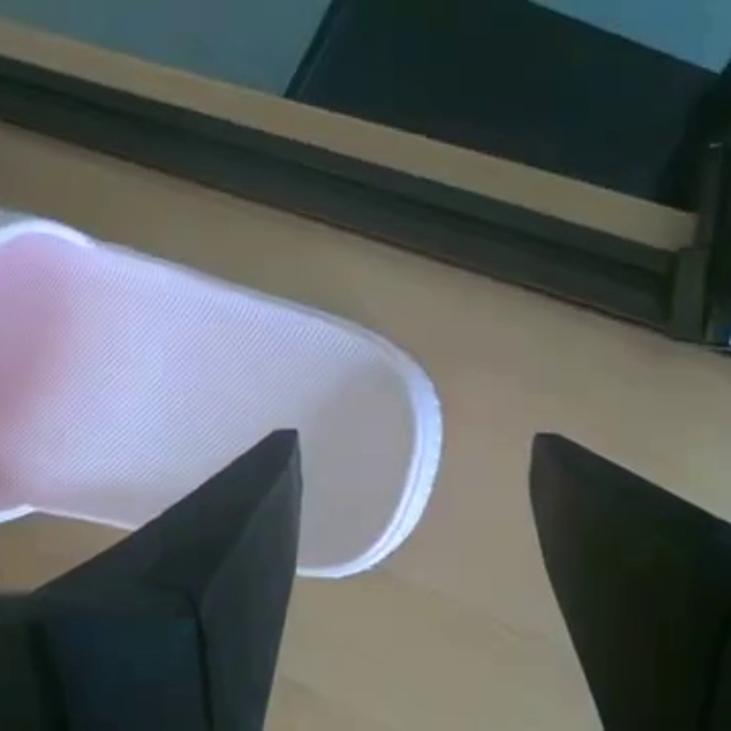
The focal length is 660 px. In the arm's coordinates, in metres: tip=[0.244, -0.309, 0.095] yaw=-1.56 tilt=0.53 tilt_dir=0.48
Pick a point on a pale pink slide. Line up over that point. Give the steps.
Pale pink slide: at (100, 396)
Going straight down, the gripper lands at: (474, 460)
Error right in the picture ≈ -0.113 m
Error up in the picture ≈ 0.019 m
Picture right, in the arm's axes = (cos(yaw), sin(yaw)) = (cos(-1.56), sin(-1.56)) = (0.011, -1.000)
Picture up, in the arm's axes = (-sin(yaw), cos(yaw)) = (1.000, 0.011)
Move = error right · picture right + error up · picture up = -0.113 · (0.011, -1.000) + 0.019 · (1.000, 0.011) = (0.018, 0.113) m
New position = tip + move = (0.244, -0.309) + (0.018, 0.113) = (0.262, -0.196) m
Length of the move = √(0.018² + 0.113²) = 0.114 m
Lined up before moving (within 0.02 m)? 0.114 ≥ 0.02, so no
